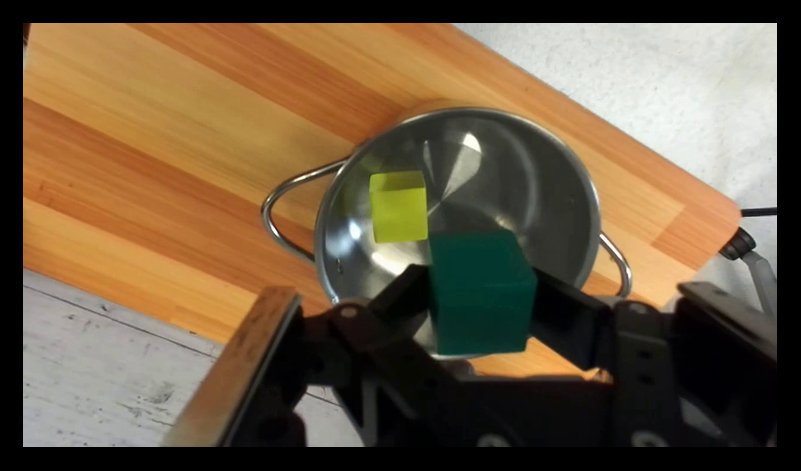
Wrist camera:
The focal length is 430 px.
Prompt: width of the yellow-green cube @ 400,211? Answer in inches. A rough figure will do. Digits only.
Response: 1

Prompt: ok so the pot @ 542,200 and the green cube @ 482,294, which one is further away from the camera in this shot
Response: pot

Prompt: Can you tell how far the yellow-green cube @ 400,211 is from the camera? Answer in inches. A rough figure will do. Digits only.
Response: 9

